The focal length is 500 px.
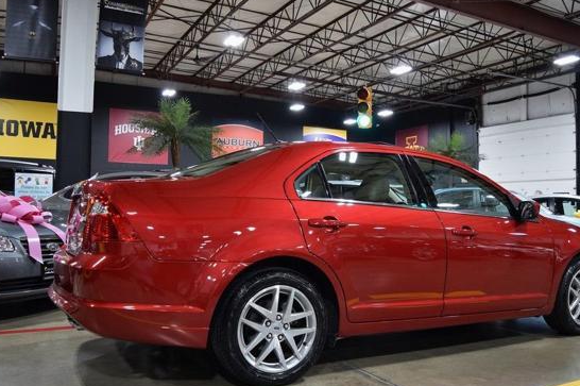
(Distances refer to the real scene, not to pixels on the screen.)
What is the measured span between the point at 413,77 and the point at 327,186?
21578mm

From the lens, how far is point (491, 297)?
335 cm

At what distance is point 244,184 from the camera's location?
9.00 feet

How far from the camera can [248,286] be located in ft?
8.47

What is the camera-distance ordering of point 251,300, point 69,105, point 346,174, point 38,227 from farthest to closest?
1. point 69,105
2. point 38,227
3. point 346,174
4. point 251,300

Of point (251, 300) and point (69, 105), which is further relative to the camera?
point (69, 105)

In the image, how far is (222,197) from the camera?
2.65 metres

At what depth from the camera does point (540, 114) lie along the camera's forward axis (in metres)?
20.8

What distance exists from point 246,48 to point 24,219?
16.4m

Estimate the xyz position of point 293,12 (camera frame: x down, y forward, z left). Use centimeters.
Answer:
(-563, 1584, -12)

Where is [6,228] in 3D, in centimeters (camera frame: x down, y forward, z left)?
(29, 424, 233)

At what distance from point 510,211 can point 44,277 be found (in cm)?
374

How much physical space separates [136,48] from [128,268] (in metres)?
9.66

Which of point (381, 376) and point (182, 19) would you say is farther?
point (182, 19)

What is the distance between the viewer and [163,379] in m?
2.76

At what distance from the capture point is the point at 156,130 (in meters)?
16.7

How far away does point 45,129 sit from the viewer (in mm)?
20604

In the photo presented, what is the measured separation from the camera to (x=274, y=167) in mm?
2862

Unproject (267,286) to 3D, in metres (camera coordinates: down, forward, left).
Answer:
(0.49, 2.63, 0.12)

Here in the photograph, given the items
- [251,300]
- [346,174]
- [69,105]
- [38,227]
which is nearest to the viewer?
[251,300]

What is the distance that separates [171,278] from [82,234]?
0.56 m

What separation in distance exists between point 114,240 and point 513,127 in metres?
22.3

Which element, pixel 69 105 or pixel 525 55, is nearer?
pixel 69 105
